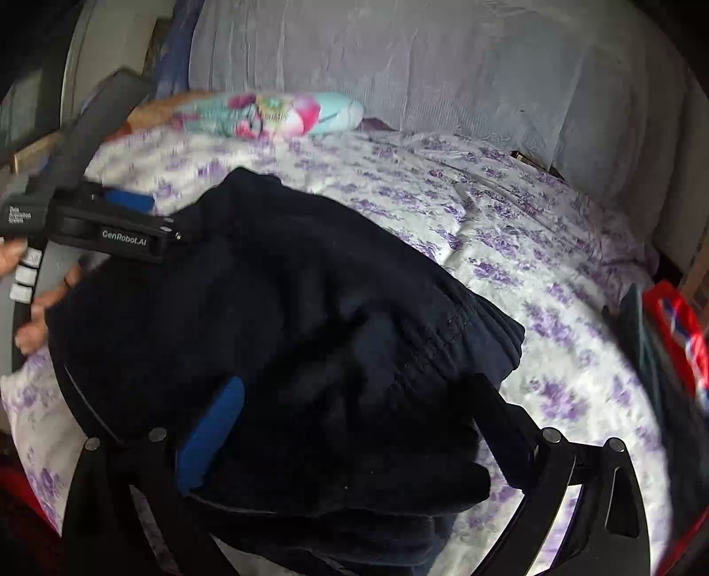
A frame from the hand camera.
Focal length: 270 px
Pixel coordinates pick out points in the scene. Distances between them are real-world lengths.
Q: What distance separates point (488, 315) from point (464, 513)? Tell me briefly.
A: Roughly 99 millimetres.
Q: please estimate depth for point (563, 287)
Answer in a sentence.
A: It's roughly 293 millimetres from the lens.
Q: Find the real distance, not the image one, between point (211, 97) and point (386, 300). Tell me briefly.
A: 835 millimetres
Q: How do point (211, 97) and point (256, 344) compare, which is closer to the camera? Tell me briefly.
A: Looks like point (256, 344).
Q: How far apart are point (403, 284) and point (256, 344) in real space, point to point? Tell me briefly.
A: Straight line: 72 millimetres.
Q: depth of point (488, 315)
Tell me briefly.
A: Approximately 125 millimetres.
